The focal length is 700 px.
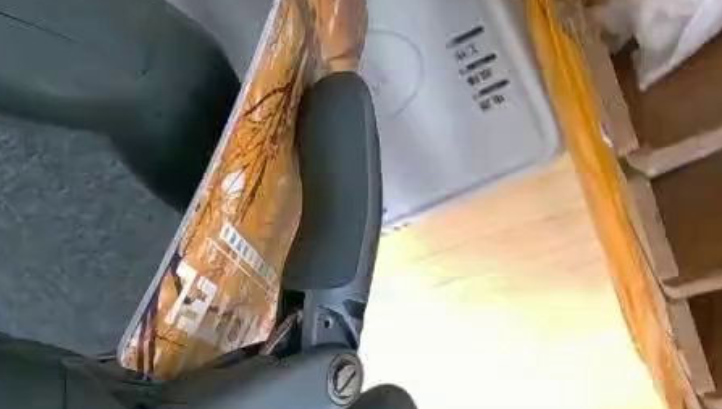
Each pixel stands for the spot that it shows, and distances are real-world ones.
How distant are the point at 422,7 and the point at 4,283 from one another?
136.1 cm

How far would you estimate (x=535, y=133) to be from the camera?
7.28 inches

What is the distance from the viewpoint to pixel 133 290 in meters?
1.34

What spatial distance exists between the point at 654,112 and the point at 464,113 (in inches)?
2.18

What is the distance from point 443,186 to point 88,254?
3.966 ft

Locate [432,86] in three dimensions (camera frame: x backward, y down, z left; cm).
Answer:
(-17.6, -2.9, -1.7)

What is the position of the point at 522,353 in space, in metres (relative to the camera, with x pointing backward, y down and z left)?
(-0.291, 0.061, -0.065)

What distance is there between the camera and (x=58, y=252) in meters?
1.26

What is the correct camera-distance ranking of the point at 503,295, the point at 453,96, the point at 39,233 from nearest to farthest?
the point at 453,96 < the point at 503,295 < the point at 39,233

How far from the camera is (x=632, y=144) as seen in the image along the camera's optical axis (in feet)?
0.42

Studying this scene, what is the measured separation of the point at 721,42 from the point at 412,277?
5.56 inches

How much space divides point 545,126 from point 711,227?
54 millimetres

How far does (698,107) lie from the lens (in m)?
0.13

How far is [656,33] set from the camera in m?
0.14

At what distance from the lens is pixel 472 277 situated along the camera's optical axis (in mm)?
261

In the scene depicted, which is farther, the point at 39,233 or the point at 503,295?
the point at 39,233

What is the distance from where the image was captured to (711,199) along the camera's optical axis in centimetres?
14.4

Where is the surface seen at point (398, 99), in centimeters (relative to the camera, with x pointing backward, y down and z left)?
(-17.8, -2.6, -0.9)

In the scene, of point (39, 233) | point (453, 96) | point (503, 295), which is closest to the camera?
point (453, 96)

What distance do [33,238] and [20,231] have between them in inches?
1.02

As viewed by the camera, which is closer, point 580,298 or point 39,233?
point 580,298

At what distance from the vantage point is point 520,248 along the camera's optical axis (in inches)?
9.94
